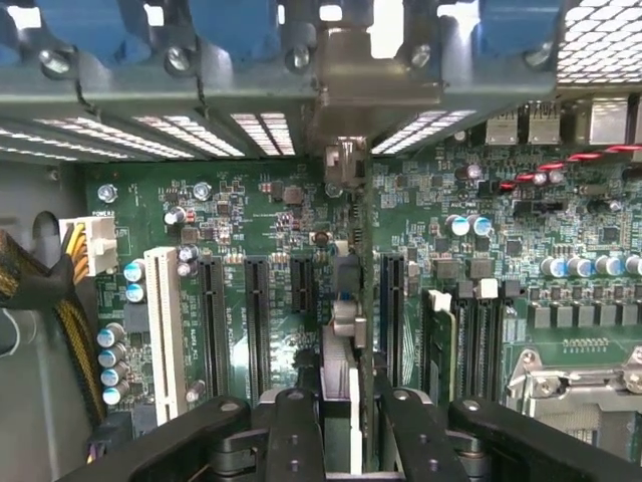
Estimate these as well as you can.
Camera distance of point column 276, row 272?
a: 123 mm
b: 180 mm
Answer:
b
Is point column 536, row 465 nearer the camera than point column 444, row 338 is?
a: No
b: Yes
Answer:
b
Does the camera see point column 535, row 300 from a shorter distance than point column 470, row 117?
a: Yes
b: No
Answer:
b
How far back from the lens is the green motherboard @ column 262, row 211?
a: 325 mm
b: 177 mm
Answer:
b
